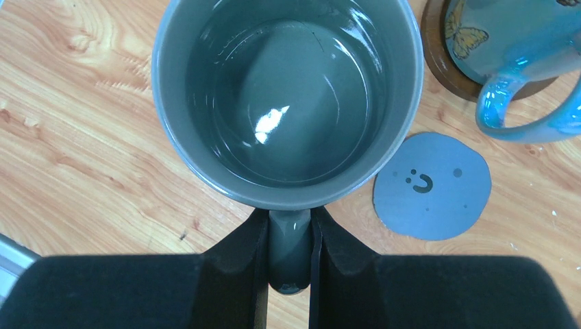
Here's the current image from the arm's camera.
From the viewpoint of this photo, the surface at (366, 118) is 12.6 centimeters away.
In this photo, of the surface at (418, 127) and the surface at (362, 102), the one closer to the camera is the surface at (362, 102).
The surface at (90, 141) is more remote from the camera than the surface at (307, 225) by 12.3 centimeters.
Measured from the camera, the surface at (54, 147) is 23.3 centimeters away.
The camera sees the surface at (173, 237) at a depth of 23.5 centimeters.
